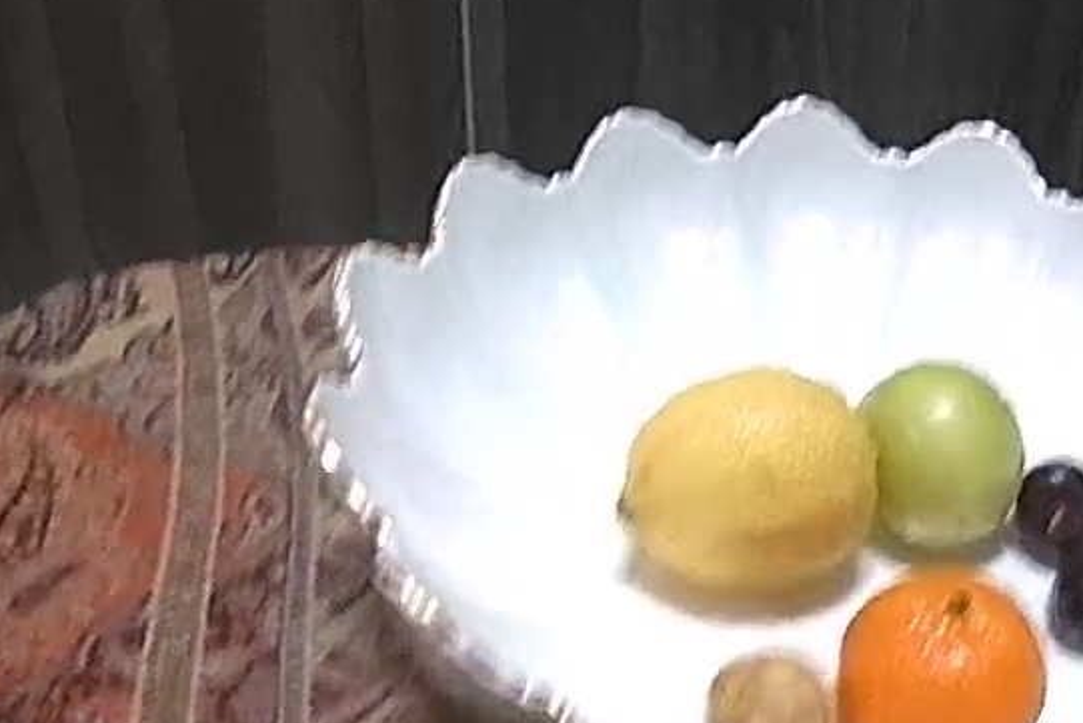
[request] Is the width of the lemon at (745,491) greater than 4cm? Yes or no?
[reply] yes
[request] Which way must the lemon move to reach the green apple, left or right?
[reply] right
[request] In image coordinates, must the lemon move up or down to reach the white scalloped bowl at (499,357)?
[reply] up
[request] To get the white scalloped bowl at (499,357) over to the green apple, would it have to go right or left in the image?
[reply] right
